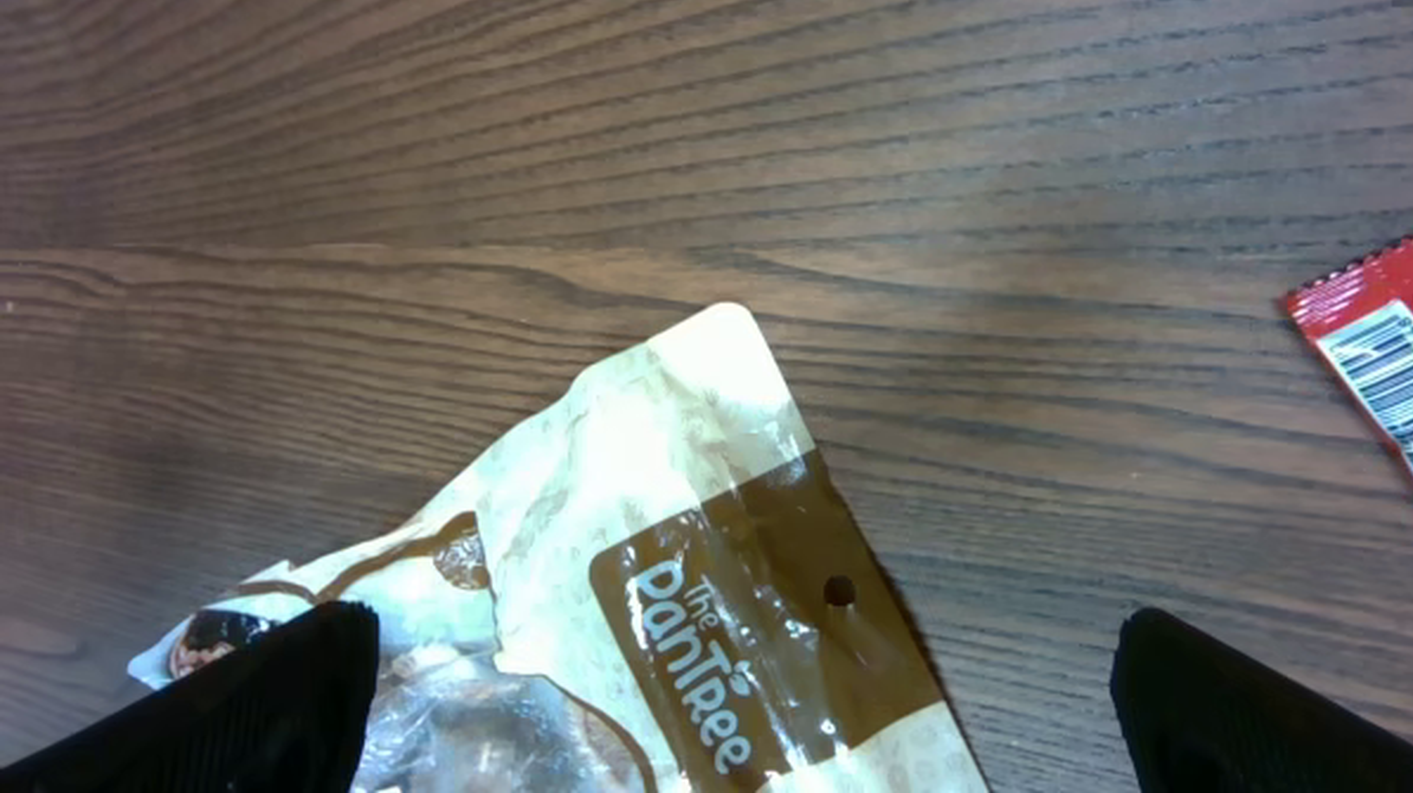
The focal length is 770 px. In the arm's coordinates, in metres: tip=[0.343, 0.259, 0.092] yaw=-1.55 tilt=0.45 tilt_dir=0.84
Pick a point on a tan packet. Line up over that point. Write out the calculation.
Tan packet: pixel (697, 604)
Where the gripper would land: (887, 456)
Offset right in the picture ≈ -0.041 m
Offset up in the picture ≈ -0.036 m
Picture right, in the arm's axes = (cos(yaw), sin(yaw)) = (cos(-1.55), sin(-1.55)) = (0.021, -1.000)
Picture up, in the arm's axes = (-sin(yaw), cos(yaw)) = (1.000, 0.021)
Move = offset right * picture right + offset up * picture up = -0.041 * (0.021, -1.000) + (-0.036) * (1.000, 0.021) = (-0.037, 0.040) m
New position = tip + move = (0.343, 0.259) + (-0.037, 0.040) = (0.306, 0.299) m
Length of the move = sqrt((-0.037)^2 + 0.040^2) = 0.054 m
Lined up to begin with (within 0.02 m)? 0.054 >= 0.02, so no
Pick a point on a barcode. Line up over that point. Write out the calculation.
Barcode: pixel (1407, 382)
Where the gripper would land: (887, 456)
Offset right in the picture ≈ 0.102 m
Offset up in the picture ≈ 0.025 m
Picture right, in the arm's axes = (cos(yaw), sin(yaw)) = (cos(-1.55), sin(-1.55)) = (0.021, -1.000)
Picture up, in the arm's axes = (-sin(yaw), cos(yaw)) = (1.000, 0.021)
Move = offset right * picture right + offset up * picture up = 0.102 * (0.021, -1.000) + 0.025 * (1.000, 0.021) = (0.027, -0.101) m
New position = tip + move = (0.343, 0.259) + (0.027, -0.101) = (0.370, 0.158) m
Length of the move = sqrt(0.027^2 + (-0.101)^2) = 0.105 m
Lined up to begin with (within 0.02 m)? 0.105 >= 0.02, so no
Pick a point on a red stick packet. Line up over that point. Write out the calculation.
Red stick packet: pixel (1407, 316)
Where the gripper would land: (887, 456)
Offset right in the picture ≈ 0.101 m
Offset up in the picture ≈ 0.037 m
Picture right, in the arm's axes = (cos(yaw), sin(yaw)) = (cos(-1.55), sin(-1.55)) = (0.021, -1.000)
Picture up, in the arm's axes = (-sin(yaw), cos(yaw)) = (1.000, 0.021)
Move = offset right * picture right + offset up * picture up = 0.101 * (0.021, -1.000) + 0.037 * (1.000, 0.021) = (0.039, -0.100) m
New position = tip + move = (0.343, 0.259) + (0.039, -0.100) = (0.382, 0.159) m
Length of the move = sqrt(0.039^2 + (-0.100)^2) = 0.107 m
Lined up to begin with (within 0.02 m)? 0.107 >= 0.02, so no
